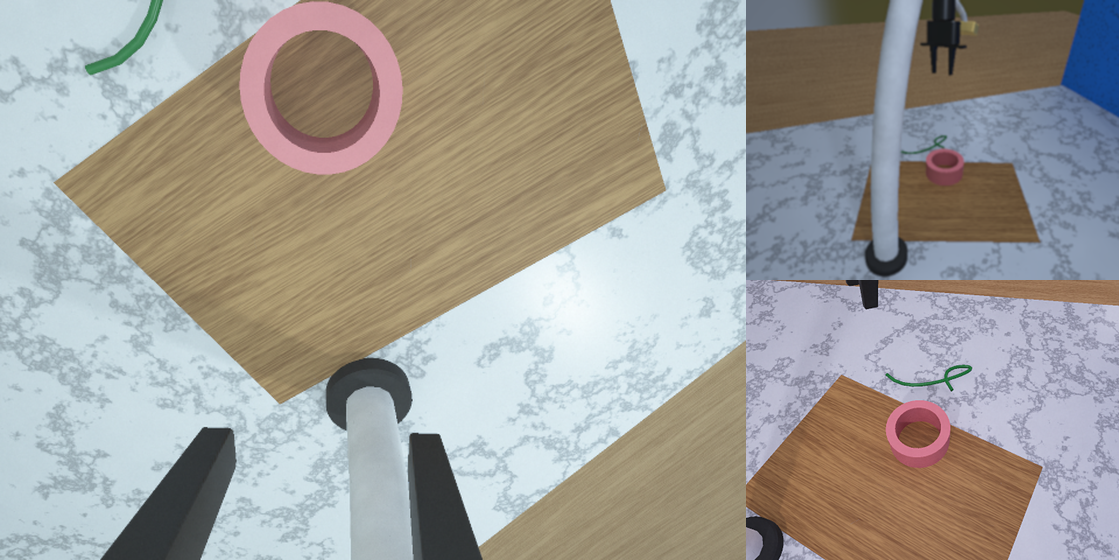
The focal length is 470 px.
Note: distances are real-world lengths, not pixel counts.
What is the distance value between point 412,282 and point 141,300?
0.25 m

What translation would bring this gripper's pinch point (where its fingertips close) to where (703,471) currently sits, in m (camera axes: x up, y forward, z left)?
(-0.654, 1.603, -1.198)

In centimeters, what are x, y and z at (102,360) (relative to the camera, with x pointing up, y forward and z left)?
(-7.8, 45.4, 26.0)

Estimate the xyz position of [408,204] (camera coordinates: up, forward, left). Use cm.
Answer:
(6.4, 40.6, -3.1)

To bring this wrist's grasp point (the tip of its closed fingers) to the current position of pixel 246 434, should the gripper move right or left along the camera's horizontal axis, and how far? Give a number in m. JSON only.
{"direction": "left", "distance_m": 0.128}

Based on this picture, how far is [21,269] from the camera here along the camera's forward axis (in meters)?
0.40

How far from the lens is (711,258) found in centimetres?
46.5

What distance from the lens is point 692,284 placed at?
18.85 inches

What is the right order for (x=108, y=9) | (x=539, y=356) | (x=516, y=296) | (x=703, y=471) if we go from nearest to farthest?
1. (x=108, y=9)
2. (x=516, y=296)
3. (x=539, y=356)
4. (x=703, y=471)

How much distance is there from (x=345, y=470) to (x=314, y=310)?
229 mm

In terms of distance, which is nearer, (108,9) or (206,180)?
(108,9)

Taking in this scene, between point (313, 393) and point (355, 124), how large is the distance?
0.914 feet

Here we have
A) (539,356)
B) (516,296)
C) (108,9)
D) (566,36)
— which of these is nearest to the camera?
(108,9)

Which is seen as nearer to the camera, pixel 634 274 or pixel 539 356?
pixel 634 274

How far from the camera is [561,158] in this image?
1.312ft

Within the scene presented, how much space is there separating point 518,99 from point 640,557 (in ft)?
7.37

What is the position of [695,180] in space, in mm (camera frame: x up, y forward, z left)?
(89, 422, -287)

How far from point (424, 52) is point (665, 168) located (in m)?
0.24

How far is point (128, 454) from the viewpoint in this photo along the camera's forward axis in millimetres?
516

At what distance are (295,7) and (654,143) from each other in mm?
312

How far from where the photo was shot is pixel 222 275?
422mm

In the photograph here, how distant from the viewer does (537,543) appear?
1.82 meters

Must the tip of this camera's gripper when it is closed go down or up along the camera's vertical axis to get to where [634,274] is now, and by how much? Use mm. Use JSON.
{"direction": "up", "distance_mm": 42}

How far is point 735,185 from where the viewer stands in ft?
1.41

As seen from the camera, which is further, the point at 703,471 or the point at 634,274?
the point at 703,471

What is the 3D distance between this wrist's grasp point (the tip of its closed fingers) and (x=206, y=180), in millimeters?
327

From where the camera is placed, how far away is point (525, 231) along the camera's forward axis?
43.0 centimetres
